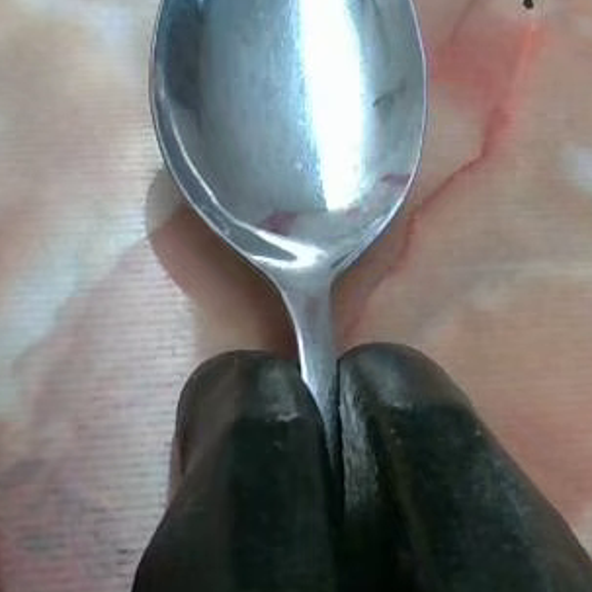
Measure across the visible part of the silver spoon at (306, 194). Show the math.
Real span ≈ 3.5 cm
Opposite edges: (184, 194), (407, 194)
Span in pixels = 407 - 184 = 223 px
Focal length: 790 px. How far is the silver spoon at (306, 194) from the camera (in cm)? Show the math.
Depth = focal length * real span / span in pixels = 790 * 3.5 / 223 = 12.4 cm
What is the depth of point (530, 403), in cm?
11.0
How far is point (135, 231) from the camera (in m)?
0.13
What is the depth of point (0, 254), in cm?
11.1
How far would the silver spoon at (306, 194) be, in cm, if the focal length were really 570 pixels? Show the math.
Depth = focal length * real span / span in pixels = 570 * 3.5 / 223 = 8.9 cm
